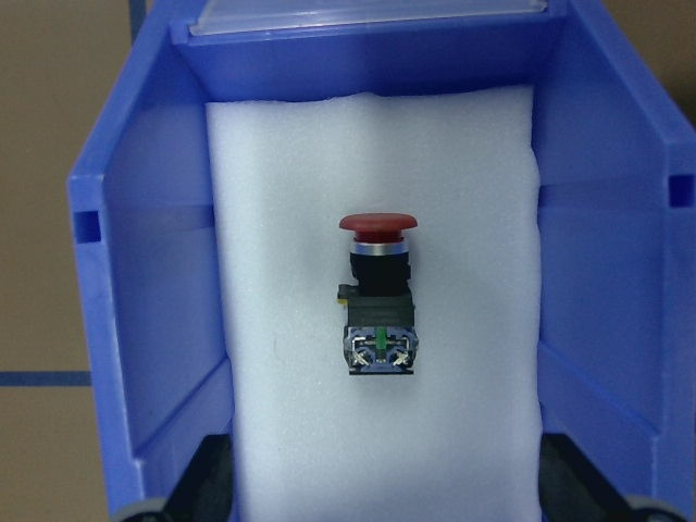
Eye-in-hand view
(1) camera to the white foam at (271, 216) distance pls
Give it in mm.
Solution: 270 millimetres.
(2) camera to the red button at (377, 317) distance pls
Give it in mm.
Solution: 244 millimetres.
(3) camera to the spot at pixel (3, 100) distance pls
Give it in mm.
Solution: 295 millimetres.
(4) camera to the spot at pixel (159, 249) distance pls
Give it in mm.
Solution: 205 millimetres.
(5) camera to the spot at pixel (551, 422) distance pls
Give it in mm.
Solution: 262 millimetres.
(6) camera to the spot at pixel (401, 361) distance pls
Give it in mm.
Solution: 249 millimetres.
